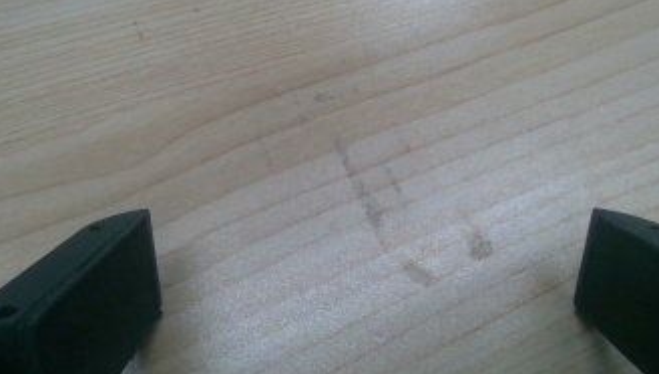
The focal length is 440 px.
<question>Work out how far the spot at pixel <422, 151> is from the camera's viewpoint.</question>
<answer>It's roughly 0.118 m from the lens.</answer>
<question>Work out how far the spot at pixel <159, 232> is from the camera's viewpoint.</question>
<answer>It's roughly 0.108 m from the lens.</answer>
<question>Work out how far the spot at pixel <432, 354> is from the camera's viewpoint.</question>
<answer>It's roughly 0.096 m from the lens.</answer>
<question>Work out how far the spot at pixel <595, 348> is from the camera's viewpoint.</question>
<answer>It's roughly 0.096 m from the lens.</answer>
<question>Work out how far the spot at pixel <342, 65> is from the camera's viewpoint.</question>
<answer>It's roughly 0.131 m from the lens.</answer>
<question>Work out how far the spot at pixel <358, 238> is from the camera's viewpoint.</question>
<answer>It's roughly 0.107 m from the lens.</answer>
